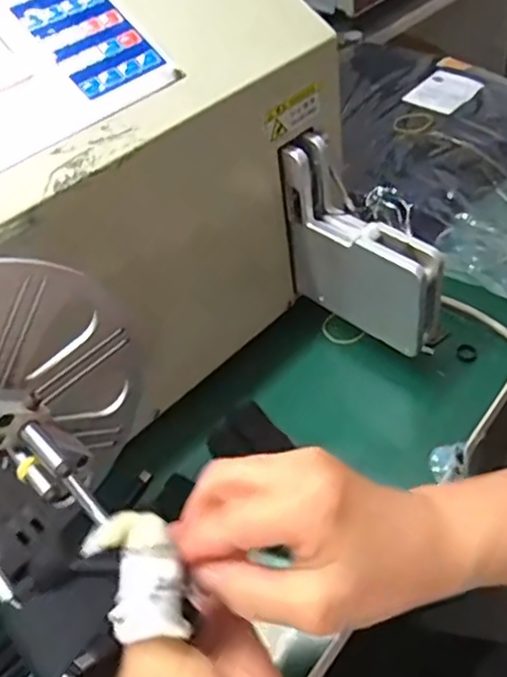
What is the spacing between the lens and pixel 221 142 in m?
0.538

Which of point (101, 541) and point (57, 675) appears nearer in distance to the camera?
point (57, 675)

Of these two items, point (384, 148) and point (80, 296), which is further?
point (384, 148)

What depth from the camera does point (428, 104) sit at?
0.687m

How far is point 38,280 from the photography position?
32.5 centimetres

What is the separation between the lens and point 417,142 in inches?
25.23

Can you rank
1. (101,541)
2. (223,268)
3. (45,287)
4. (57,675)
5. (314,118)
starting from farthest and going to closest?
(223,268) → (314,118) → (45,287) → (101,541) → (57,675)

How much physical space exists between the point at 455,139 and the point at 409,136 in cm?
4.7

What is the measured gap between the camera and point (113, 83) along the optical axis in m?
0.374

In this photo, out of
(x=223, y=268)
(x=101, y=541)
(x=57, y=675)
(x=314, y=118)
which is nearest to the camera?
(x=57, y=675)

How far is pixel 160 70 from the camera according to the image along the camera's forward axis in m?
0.381

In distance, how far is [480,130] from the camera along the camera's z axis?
645mm

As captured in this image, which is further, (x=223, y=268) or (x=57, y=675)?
(x=223, y=268)

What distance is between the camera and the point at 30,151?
1.144 feet

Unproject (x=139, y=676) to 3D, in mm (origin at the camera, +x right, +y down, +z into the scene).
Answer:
(-44, 128, 269)

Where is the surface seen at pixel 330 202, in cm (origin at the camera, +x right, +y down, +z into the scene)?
(6.0, -10.5, 49.3)

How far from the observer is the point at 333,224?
0.487 metres

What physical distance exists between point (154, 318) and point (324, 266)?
0.208m

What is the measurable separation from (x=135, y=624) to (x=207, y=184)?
389 mm

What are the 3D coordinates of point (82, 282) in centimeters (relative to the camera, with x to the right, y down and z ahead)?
(-9.1, -3.0, 35.0)

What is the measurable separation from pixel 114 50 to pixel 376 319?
268 millimetres

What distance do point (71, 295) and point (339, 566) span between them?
0.620ft

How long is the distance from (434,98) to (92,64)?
443mm
